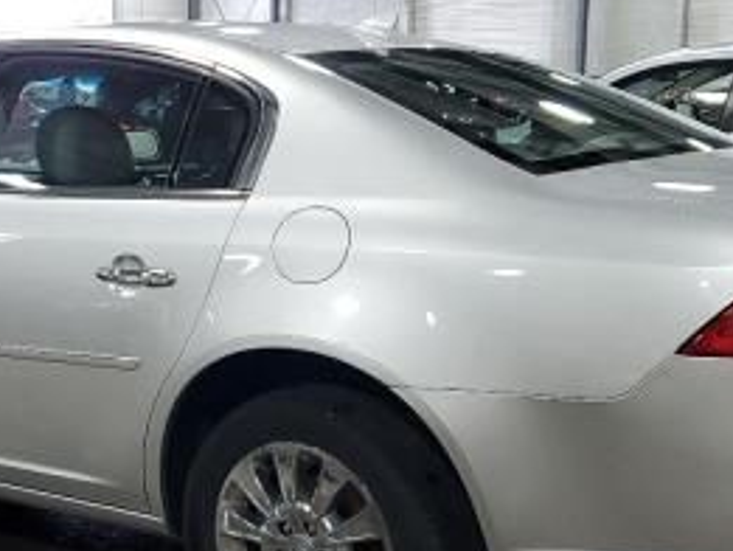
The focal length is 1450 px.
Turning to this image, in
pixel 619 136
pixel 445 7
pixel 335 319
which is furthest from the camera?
pixel 445 7

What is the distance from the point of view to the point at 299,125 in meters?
3.19

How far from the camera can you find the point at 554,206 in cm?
288

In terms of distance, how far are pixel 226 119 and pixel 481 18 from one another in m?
20.1

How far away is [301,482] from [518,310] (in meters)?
0.63

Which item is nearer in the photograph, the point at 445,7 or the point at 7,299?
the point at 7,299

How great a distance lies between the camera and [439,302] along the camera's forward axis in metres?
2.85

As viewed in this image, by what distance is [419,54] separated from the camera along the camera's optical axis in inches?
148

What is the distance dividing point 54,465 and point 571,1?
19.1 meters

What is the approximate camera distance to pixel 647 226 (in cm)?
277

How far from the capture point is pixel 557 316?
2733 millimetres

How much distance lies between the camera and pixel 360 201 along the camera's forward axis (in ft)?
9.96

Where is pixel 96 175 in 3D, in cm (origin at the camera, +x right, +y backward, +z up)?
(-65, -345, 24)

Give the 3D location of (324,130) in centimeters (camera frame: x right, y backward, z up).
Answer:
(-9, -316, 31)

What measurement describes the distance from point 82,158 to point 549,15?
19.2 m

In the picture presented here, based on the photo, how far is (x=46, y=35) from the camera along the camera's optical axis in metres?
3.70

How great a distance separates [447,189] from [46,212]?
105cm

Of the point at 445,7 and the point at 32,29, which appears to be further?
the point at 445,7

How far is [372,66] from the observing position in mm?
3502

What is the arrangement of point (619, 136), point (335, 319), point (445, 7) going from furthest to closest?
point (445, 7) → point (619, 136) → point (335, 319)

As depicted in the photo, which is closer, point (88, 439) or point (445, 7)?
point (88, 439)

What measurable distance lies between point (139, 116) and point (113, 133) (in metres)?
0.08

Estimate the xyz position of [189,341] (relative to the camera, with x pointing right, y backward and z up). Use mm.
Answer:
(-385, -3131, -143)
